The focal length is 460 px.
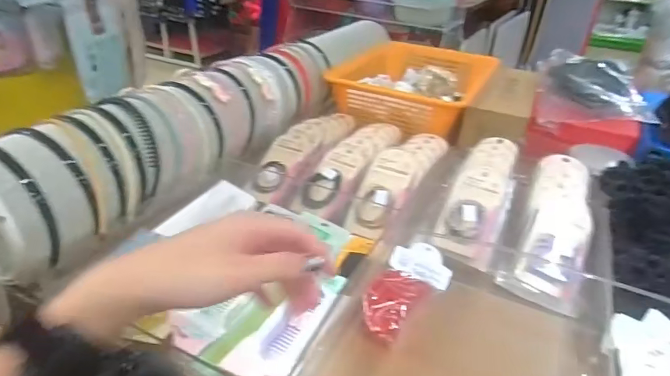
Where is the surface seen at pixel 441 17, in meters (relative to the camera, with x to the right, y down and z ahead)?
(0.574, -0.915, 2.449)

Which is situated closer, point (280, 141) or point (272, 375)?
point (272, 375)

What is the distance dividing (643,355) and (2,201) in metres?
0.619

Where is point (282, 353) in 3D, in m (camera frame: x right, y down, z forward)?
(-0.047, 0.148, 0.407)

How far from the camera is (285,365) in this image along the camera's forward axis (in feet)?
1.306

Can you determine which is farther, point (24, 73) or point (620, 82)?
point (24, 73)

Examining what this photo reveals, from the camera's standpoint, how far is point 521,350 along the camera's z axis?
1.644 feet

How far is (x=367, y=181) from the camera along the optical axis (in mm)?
663

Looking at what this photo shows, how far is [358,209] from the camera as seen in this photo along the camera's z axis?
2.111 feet

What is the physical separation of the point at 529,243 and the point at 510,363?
6.25 inches

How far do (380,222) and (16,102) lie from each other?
47.13 inches

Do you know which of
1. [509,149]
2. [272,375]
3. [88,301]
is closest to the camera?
[88,301]

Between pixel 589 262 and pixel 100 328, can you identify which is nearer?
pixel 100 328

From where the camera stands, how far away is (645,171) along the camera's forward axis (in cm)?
60.7

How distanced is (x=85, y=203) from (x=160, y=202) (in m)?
0.115

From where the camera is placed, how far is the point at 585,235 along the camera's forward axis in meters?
0.583

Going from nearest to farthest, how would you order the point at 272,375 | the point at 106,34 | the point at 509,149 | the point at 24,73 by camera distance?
the point at 272,375, the point at 509,149, the point at 24,73, the point at 106,34

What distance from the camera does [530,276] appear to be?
1.817 feet

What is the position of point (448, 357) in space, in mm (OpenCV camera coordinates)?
(124, 185, 497)

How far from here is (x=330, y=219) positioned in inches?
25.77

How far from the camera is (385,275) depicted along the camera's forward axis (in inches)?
20.55

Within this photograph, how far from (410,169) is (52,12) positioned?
1.175m

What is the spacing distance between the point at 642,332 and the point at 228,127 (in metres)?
0.563
